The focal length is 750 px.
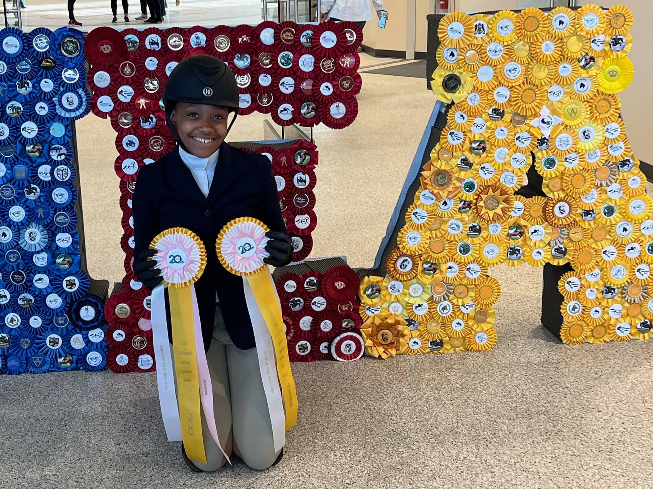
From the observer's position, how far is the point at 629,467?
2.00m

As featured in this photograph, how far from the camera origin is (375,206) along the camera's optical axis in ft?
14.1

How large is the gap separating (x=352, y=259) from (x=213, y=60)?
182 cm

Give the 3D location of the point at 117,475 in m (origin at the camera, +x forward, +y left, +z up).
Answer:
(1.98, 0.56, -0.62)

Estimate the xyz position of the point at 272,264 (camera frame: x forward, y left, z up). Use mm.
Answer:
(1963, 141, -52)

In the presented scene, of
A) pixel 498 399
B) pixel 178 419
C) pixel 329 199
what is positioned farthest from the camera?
pixel 329 199

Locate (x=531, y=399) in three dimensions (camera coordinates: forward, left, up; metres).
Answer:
(2.34, -0.64, -0.48)

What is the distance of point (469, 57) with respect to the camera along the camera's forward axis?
231 centimetres

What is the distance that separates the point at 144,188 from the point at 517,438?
1252mm

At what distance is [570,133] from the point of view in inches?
95.7

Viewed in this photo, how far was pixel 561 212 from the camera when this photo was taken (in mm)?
2506

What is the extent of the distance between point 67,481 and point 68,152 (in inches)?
38.9

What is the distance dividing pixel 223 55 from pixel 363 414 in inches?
46.0

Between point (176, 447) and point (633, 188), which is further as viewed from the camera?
point (633, 188)

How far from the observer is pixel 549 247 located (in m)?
2.54

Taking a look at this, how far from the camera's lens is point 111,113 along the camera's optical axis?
2.28m

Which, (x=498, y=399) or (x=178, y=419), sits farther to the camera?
(x=498, y=399)

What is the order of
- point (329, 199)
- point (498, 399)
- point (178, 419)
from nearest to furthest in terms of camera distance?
point (178, 419)
point (498, 399)
point (329, 199)

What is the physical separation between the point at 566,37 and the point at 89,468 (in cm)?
189

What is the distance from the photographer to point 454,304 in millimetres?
2580

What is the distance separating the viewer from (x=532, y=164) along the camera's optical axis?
2.66 metres

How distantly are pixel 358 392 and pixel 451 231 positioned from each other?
0.62 metres
